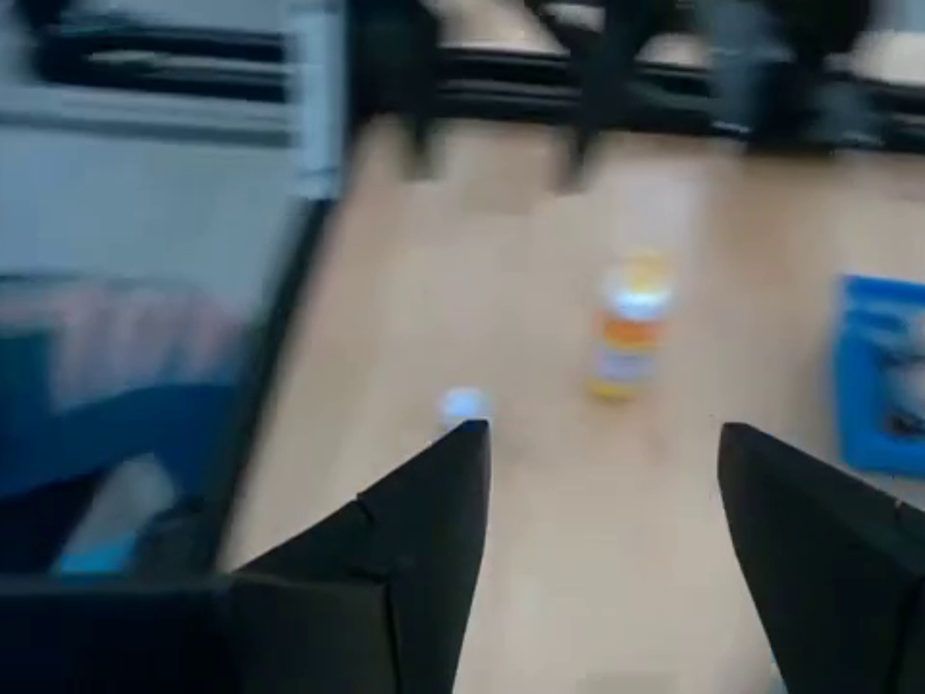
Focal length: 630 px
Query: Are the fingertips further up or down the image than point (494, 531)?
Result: In the image, the fingertips appear further up.
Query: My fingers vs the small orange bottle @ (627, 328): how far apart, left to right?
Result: From here, 2.8 centimeters to the right.
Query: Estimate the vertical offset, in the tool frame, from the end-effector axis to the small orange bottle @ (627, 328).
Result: The gripper should go 5.2 centimeters down.
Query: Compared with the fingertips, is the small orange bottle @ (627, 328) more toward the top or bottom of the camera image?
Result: The small orange bottle @ (627, 328) is nearer the top of the camera image than the fingertips.
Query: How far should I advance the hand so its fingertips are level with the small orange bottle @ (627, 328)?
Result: 21.2 centimeters in the pointing direction.
